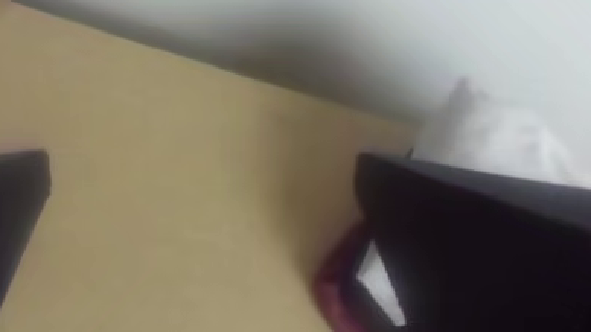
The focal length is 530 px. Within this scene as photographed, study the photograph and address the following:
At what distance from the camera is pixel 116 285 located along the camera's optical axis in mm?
334

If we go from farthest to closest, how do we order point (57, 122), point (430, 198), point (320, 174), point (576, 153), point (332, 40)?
point (576, 153) → point (332, 40) → point (320, 174) → point (57, 122) → point (430, 198)

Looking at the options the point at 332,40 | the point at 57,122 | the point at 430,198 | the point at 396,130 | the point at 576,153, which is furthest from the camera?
the point at 576,153

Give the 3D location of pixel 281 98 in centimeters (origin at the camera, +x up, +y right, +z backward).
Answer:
(6.4, -1.4, -49.0)

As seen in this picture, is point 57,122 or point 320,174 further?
point 320,174

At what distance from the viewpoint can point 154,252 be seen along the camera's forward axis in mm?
359

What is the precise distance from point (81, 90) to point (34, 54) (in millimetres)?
63

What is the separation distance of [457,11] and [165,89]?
12.99 inches

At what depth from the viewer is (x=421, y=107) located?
66.7 centimetres

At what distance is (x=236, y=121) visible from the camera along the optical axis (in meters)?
0.455

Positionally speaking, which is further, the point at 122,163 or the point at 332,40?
the point at 332,40

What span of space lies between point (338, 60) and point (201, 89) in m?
0.214

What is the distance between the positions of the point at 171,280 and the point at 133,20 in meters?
0.381

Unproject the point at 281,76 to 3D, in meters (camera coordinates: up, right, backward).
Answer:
(0.112, -0.018, -0.651)

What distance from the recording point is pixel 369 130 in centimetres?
50.0

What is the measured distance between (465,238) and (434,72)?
0.574 metres

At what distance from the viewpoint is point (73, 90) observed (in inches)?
16.45

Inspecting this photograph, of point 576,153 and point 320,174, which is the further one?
point 576,153

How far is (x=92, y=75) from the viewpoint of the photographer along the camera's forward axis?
1.424 ft

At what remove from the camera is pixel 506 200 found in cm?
7.0

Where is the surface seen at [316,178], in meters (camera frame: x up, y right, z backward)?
(-0.011, 0.017, -0.444)

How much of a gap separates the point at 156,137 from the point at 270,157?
0.097 metres

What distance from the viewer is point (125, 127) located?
41.3 centimetres
